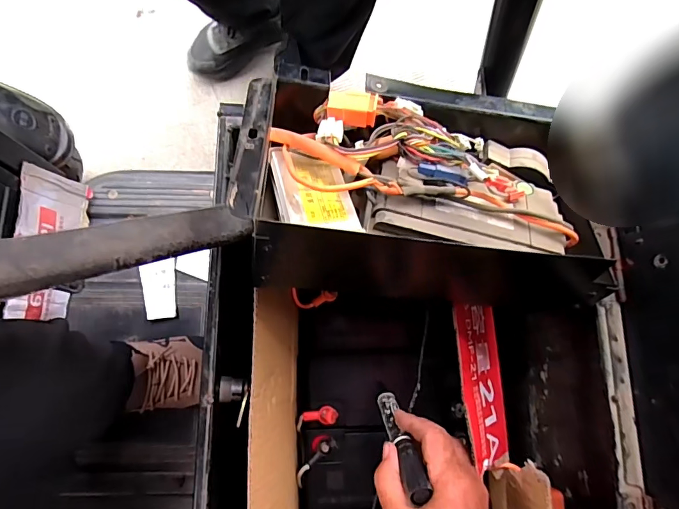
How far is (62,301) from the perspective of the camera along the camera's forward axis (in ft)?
2.055

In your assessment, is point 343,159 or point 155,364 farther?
point 155,364

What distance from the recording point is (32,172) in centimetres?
60.4

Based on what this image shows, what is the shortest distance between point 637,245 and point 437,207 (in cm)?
16.5

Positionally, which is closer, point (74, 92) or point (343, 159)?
point (343, 159)

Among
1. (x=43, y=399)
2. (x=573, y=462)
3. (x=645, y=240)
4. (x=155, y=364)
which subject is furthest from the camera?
(x=155, y=364)

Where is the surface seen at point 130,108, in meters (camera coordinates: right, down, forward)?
(-0.444, -0.311, 0.920)

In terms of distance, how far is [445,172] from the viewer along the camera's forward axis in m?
0.316

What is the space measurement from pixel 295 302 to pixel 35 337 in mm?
221

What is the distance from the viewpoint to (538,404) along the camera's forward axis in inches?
17.79

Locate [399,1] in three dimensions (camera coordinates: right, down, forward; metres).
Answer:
(0.140, -0.588, 1.004)

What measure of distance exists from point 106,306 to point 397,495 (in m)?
0.508

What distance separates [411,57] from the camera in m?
1.049

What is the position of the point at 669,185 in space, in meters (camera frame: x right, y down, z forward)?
(0.245, -0.051, 0.320)

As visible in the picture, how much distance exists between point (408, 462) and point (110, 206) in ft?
1.960

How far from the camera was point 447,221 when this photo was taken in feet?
1.045

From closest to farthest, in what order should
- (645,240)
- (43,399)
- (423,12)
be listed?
(43,399)
(645,240)
(423,12)

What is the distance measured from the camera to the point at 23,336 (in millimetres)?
305

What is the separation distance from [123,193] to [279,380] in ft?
1.570

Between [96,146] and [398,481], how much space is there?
87.2 cm

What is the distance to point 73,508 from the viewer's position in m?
0.564

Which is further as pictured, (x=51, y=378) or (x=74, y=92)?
(x=74, y=92)

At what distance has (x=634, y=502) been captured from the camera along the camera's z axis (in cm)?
31.7
